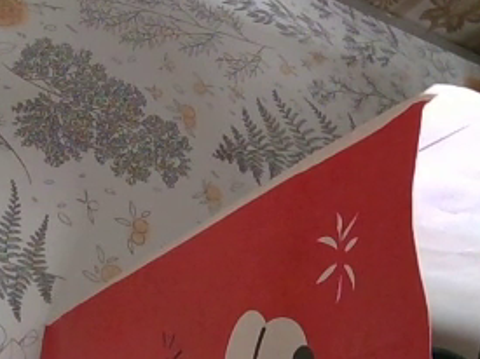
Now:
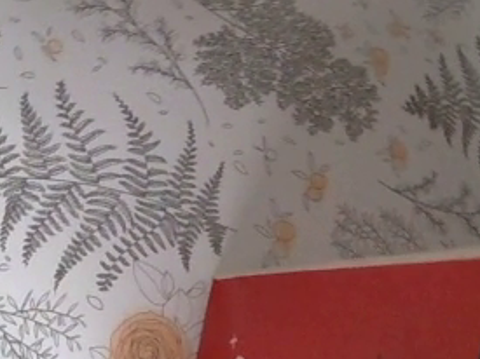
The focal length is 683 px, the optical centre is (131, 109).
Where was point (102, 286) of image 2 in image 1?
out of view
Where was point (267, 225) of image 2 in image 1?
[95, 270]
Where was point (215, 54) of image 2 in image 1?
[33, 118]
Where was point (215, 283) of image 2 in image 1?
[47, 329]
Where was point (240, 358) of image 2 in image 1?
out of view
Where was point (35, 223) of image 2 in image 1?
out of view
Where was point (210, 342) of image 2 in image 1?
out of view
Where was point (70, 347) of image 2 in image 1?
out of view
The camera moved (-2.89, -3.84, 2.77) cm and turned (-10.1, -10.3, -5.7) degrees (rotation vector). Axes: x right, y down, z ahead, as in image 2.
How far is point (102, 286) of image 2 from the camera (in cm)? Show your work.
Match in image 1: out of view, so can't triangulate
Depth ≈ 32.6 cm
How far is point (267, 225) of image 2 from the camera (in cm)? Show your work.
Match in image 1: (95, 270)
Lens distortion: small
Without the rotation = (95, 270) rotated by (10.1, 10.3, 5.7) degrees = (208, 149)
Shift in y = 149 − 225 = -76 px
Pixels from centre = 149 − 109 = 40 px
Depth = (focal length × move down − pixels from centre × move ahead) / shift = (683 × (-3.84) − 40 × 2.77) / (-76) = (-2622.72 − 110.8) / (-76) = -2733.52 / (-76) = 36.0 cm
